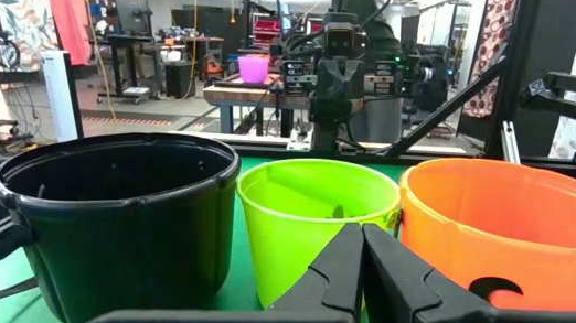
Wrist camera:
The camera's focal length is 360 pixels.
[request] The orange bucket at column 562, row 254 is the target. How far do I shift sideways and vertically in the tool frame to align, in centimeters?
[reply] right by 11.9 centimeters, down by 5.2 centimeters
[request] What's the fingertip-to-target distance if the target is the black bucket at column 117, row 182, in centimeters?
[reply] about 34.9 centimeters
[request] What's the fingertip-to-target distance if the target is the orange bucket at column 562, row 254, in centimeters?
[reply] about 15.1 centimeters
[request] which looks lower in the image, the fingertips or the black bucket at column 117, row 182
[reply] the fingertips
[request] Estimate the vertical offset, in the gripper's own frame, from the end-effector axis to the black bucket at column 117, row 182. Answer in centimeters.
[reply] down by 7.3 centimeters
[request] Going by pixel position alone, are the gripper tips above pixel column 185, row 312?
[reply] yes
